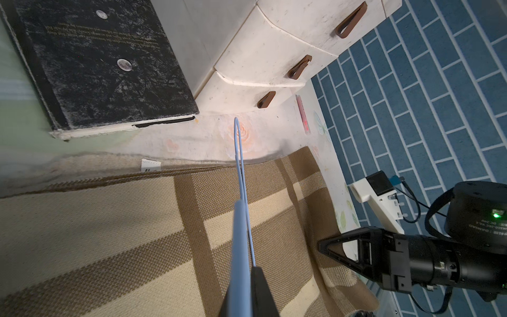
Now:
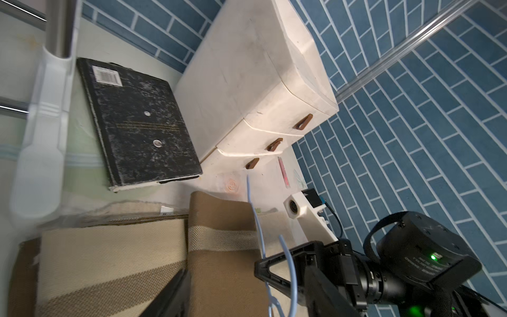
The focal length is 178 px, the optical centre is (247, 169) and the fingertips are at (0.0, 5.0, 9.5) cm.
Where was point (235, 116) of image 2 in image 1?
[242, 4]
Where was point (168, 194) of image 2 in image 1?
[152, 143]
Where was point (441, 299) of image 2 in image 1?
out of view
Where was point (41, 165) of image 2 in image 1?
out of view
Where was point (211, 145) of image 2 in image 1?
[208, 66]
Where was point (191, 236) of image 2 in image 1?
[188, 198]
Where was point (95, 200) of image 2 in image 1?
[31, 153]
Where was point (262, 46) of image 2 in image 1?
out of view
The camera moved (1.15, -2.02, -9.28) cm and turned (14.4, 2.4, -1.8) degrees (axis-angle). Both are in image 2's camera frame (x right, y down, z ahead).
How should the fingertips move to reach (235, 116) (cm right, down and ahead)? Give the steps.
In image 1: (242, 4)
Lens distortion: small
Without the rotation = (242, 4) rotated by (-14.4, -2.4, 1.8) degrees = (240, 72)
Parallax in y = 72 - 116 = -44 px
Pixels from centre = 72 - 169 = -97 px
Depth = (focal length × move down - pixels from centre × move ahead) / parallax = (178 × (-2.02) - (-97) × (-9.28)) / (-44) = (-359.56 - 900.16) / (-44) = -1259.72 / (-44) = 28.6 cm
Right of the camera ≈ -2.0 cm
Down from the camera ≈ -8.1 cm
Offset = (right, down, depth) - fingertips = (-2.0, -8.1, 28.6) - (0.0, 5.0, 9.5) = (-2.0, -13.1, 19.1) cm
Between the fingers? no
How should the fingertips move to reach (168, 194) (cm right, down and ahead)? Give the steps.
In image 1: (152, 143)
Lens distortion: small
Without the rotation = (152, 143) rotated by (-14.4, -2.4, 1.8) degrees = (143, 185)
Parallax in x = 143 - 168 = -25 px
Pixels from centre = 143 - 247 = -104 px
Depth = (focal length × move right - pixels from centre × move ahead) / parallax = (178 × 1.15 - (-104) × (-9.28)) / (-25) = (204.7 - 965.12) / (-25) = -760.42 / (-25) = 30.4 cm
Right of the camera ≈ -13.6 cm
Down from the camera ≈ 3.9 cm
Offset = (right, down, depth) - fingertips = (-13.6, 3.9, 30.4) - (0.0, 5.0, 9.5) = (-13.6, -1.1, 20.9) cm
Between the fingers? no
